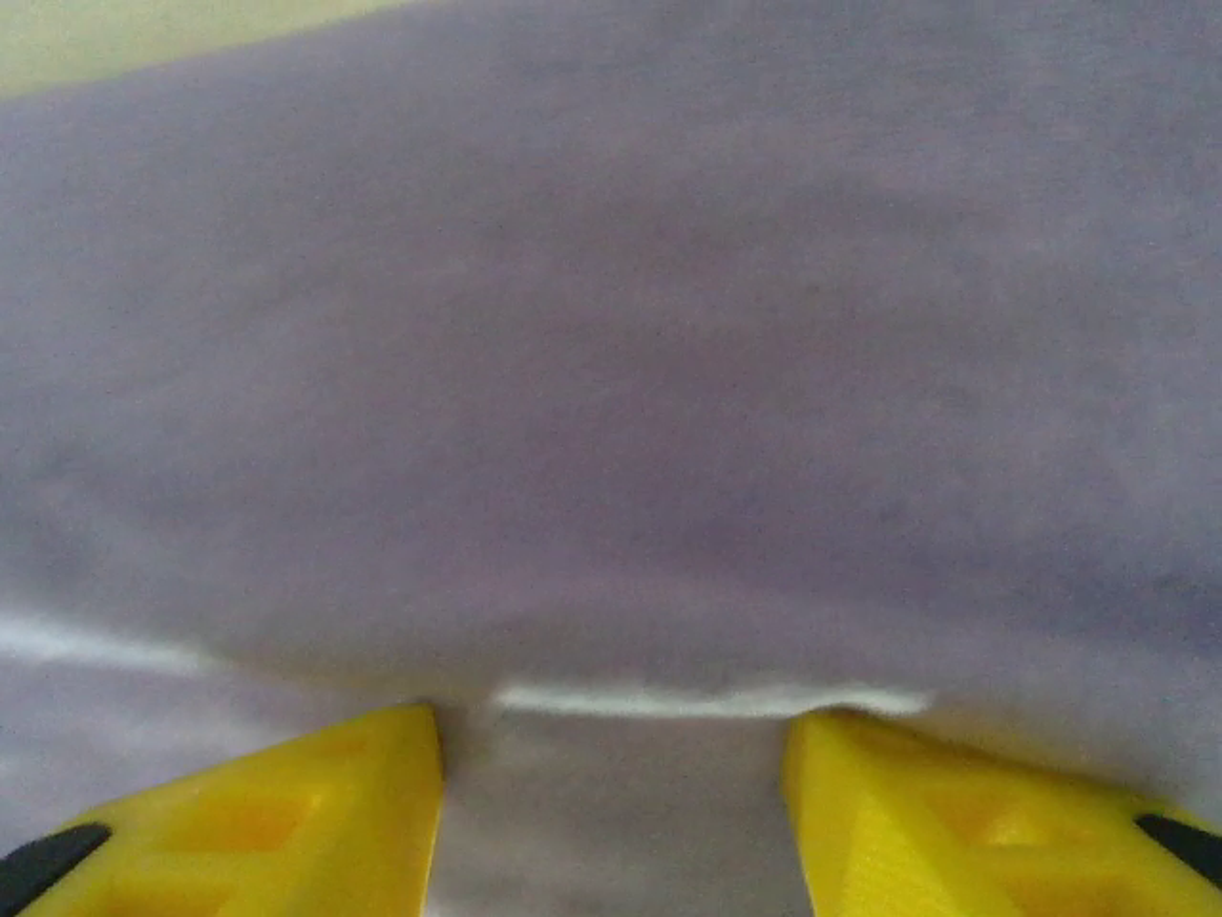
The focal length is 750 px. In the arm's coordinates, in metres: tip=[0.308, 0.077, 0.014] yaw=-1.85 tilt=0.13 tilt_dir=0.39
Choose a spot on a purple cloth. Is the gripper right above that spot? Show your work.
Purple cloth: pixel (688, 702)
Spot straight below the gripper: (614, 742)
Error right in the image ≈ 0.009 m
Error up in the image ≈ 0.007 m
Image right, in the arm's axes = (cos(yaw), sin(yaw)) = (cos(-1.85), sin(-1.85)) = (-0.276, -0.961)
Image up, in the arm's axes = (-sin(yaw), cos(yaw)) = (0.961, -0.276)
Move = error right × image right + error up × image up = 0.009 × (-0.276, -0.961) + 0.007 × (0.961, -0.276) = (0.004, -0.011) m
Goal = tip + move = (0.308, 0.077) + (0.004, -0.011) = (0.312, 0.066) m
Length of the move = √(0.004² + (-0.011)²) = 0.012 m
Lined up (within 0.02 m)? 0.012 < 0.02, so yes
